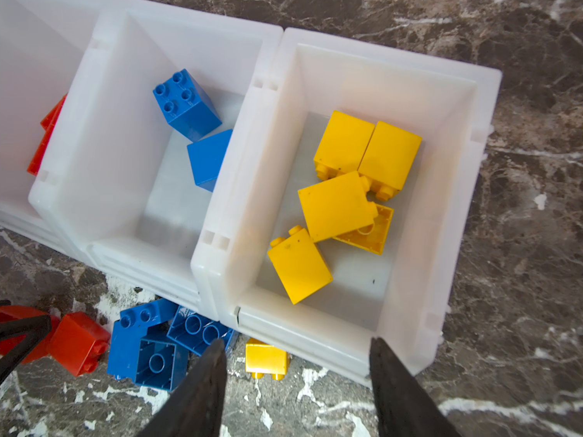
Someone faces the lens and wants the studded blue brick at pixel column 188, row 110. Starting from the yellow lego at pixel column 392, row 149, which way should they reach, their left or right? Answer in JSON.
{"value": "right"}
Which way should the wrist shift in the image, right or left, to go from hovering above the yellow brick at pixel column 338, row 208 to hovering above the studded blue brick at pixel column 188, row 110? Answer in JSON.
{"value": "left"}
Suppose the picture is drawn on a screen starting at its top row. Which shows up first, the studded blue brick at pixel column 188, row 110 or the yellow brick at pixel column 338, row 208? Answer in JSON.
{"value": "the studded blue brick"}
